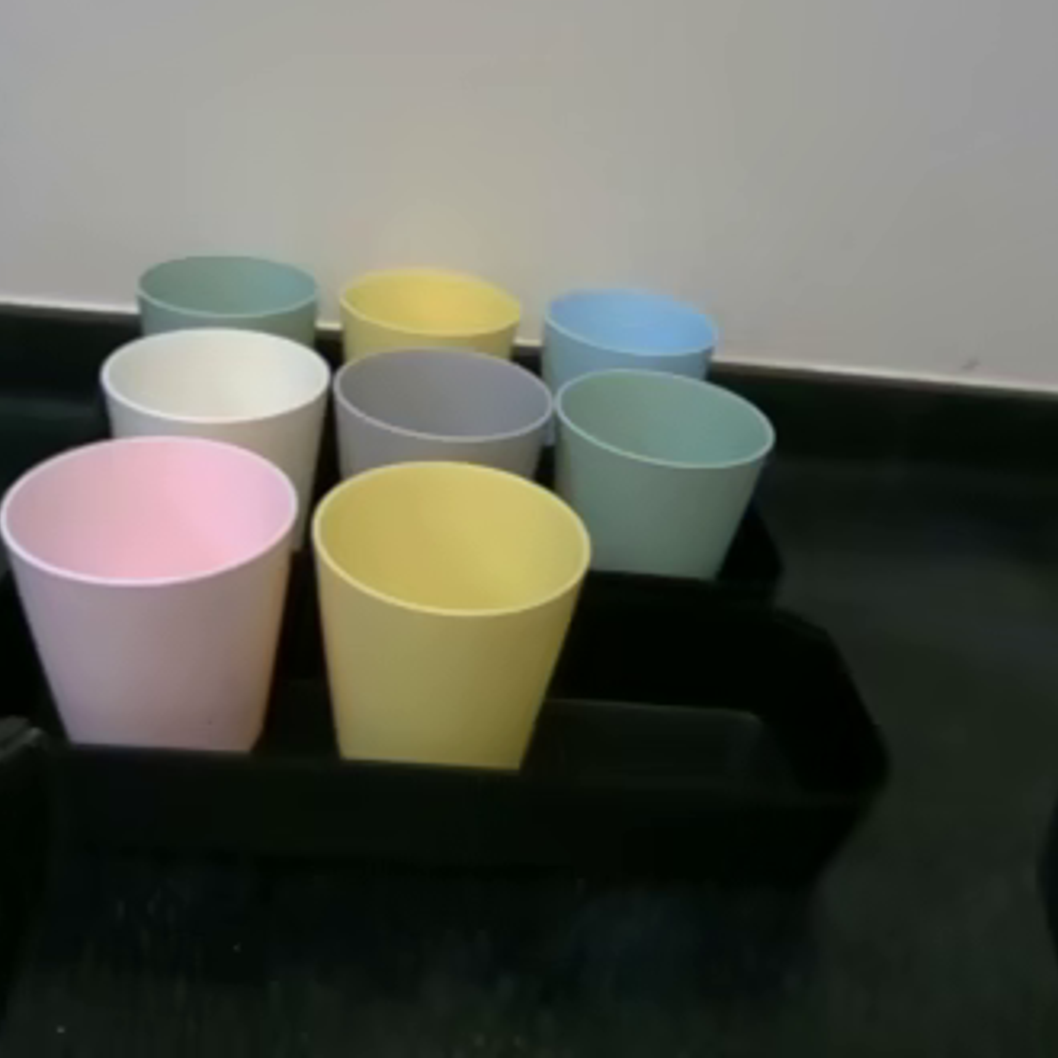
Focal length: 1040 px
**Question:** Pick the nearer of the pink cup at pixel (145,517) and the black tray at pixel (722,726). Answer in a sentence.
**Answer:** In this photo, of the pink cup at pixel (145,517) and the black tray at pixel (722,726), the one closer to the camera is the pink cup.

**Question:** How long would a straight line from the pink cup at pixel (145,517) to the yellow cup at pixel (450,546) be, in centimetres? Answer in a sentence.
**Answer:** The straight-line distance between the pink cup at pixel (145,517) and the yellow cup at pixel (450,546) is 9.1 centimetres.

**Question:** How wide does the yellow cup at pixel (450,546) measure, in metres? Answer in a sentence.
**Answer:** The true width of the yellow cup at pixel (450,546) is 0.063 metres.

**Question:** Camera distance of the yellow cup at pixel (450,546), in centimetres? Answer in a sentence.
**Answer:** The estimated depth of the yellow cup at pixel (450,546) from the camera is 32.0 centimetres.

